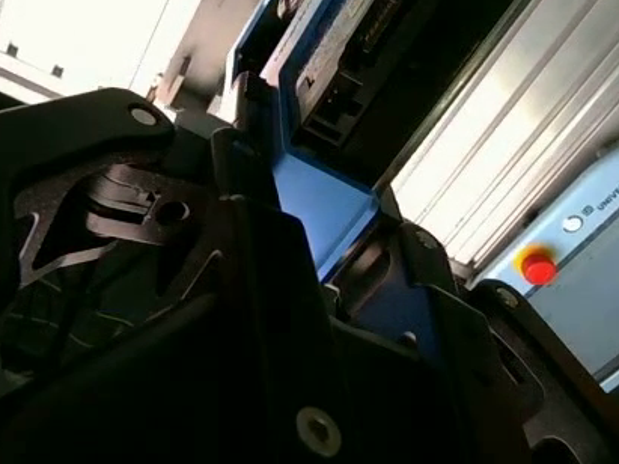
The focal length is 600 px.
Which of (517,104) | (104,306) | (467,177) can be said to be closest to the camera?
(517,104)

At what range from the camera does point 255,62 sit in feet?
0.658

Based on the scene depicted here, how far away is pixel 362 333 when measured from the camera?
95 mm

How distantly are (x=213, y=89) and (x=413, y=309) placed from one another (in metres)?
0.416

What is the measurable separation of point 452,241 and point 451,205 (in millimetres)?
43

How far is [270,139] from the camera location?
0.447 ft

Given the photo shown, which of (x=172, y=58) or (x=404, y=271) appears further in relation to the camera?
(x=172, y=58)

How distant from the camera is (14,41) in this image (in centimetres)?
46.4

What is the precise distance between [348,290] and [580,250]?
19.83 inches

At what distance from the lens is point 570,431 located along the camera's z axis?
4.24 inches

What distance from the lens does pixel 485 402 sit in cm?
8.9

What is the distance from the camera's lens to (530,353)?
0.118m

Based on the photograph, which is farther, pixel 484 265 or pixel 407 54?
pixel 484 265

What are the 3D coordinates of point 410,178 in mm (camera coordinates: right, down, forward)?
(93, -50, 558)

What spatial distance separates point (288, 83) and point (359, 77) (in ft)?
0.098

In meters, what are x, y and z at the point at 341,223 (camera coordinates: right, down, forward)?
(0.007, -0.002, 0.137)

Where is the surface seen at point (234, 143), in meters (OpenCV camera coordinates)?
(-0.015, -0.017, 0.115)

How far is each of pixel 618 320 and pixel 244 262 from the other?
64.2 cm

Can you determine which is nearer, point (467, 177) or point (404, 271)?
point (404, 271)

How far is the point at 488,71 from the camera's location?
0.503 m

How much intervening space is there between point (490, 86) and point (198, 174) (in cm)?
45.0

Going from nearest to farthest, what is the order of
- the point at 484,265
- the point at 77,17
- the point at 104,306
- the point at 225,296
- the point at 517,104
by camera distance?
the point at 225,296 → the point at 77,17 → the point at 517,104 → the point at 484,265 → the point at 104,306

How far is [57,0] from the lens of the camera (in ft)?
1.464
